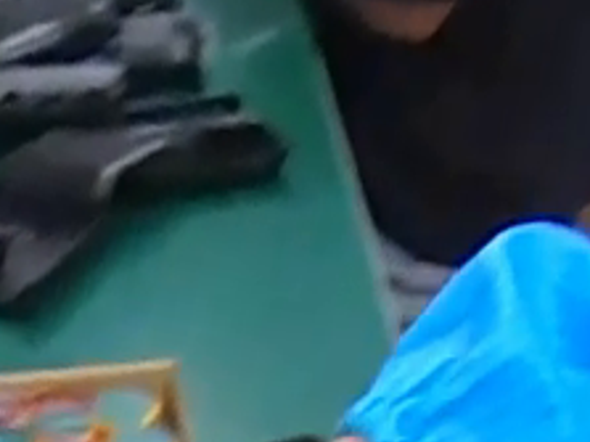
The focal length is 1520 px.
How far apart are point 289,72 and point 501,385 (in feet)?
2.015

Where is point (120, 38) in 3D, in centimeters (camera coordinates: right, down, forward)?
(-10.1, -10.6, 90.7)

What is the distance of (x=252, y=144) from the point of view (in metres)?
0.811

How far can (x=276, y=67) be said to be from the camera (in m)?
0.969

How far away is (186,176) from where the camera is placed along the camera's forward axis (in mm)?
799

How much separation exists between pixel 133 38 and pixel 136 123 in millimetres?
105

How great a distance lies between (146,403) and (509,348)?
0.165 metres

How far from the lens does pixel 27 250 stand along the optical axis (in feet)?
2.438

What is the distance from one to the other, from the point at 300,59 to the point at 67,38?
18.3cm

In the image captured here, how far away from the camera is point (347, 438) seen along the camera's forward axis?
40.6 cm

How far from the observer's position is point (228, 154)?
2.651 feet

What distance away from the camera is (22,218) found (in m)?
0.762

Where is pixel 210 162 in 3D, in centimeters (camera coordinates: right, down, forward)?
(-4.4, -3.0, 80.8)

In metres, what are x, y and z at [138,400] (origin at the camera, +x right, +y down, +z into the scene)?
(-0.052, 0.061, 0.518)

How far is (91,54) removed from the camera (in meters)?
0.866

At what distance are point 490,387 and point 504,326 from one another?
0.017m

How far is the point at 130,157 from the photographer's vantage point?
787 mm
